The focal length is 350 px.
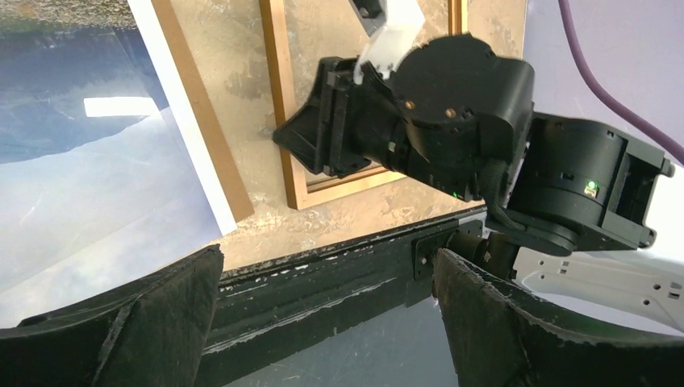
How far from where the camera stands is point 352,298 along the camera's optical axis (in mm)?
478

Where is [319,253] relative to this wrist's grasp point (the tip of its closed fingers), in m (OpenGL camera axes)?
(-0.028, -0.048, -0.290)

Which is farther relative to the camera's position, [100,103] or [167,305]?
[100,103]

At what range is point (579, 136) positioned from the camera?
0.698 ft

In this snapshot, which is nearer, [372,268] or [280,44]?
[280,44]

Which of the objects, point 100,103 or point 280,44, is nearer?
point 100,103

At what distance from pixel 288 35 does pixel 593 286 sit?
438 mm

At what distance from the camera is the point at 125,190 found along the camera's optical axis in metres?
0.284

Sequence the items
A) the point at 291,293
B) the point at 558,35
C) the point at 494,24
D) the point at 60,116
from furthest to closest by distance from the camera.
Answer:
the point at 558,35
the point at 494,24
the point at 291,293
the point at 60,116

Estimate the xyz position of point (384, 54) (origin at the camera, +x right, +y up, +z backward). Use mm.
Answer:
(28, 107, -261)

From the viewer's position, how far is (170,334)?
10.0 cm

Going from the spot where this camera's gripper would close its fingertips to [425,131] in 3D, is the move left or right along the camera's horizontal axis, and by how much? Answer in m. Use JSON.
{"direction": "right", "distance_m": 0.050}

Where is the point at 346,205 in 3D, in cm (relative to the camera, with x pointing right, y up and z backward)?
(-0.1, -1.1, -44.7)

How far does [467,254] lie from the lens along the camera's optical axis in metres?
0.554

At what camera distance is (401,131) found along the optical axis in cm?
25.8

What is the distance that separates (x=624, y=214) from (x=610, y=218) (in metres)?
0.021

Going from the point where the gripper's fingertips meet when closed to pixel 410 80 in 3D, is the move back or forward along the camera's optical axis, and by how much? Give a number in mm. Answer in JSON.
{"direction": "forward", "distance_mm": 38}

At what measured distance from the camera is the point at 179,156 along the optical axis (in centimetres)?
30.7

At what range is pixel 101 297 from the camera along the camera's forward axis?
0.289 ft

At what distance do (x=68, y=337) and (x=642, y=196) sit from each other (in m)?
0.276

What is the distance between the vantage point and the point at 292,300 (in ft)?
1.376

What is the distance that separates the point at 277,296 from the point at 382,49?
0.291m

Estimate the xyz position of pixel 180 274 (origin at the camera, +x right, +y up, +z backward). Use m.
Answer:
(-0.052, -0.024, -0.106)

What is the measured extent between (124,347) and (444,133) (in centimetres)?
15.9

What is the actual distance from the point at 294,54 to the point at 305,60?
0.58 inches

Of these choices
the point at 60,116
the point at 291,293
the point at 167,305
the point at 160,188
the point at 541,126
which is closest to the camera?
the point at 167,305

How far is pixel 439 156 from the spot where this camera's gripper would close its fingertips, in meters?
0.099
